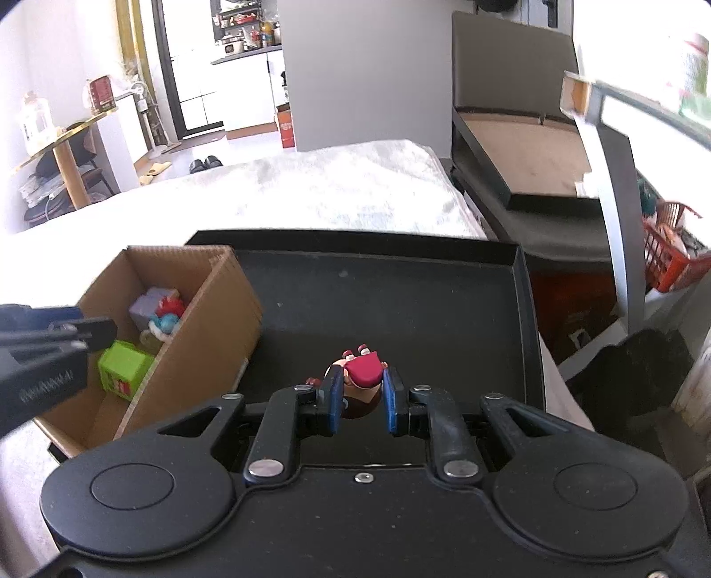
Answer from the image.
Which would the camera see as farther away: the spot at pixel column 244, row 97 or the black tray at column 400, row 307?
The spot at pixel column 244, row 97.
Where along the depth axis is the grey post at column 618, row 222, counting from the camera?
27.9 centimeters.
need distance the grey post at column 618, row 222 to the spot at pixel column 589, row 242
16.6 centimeters.
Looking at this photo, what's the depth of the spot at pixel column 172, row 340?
18.0 centimeters.
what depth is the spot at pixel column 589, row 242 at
42.7 centimeters.
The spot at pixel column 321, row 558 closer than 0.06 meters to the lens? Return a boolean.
True
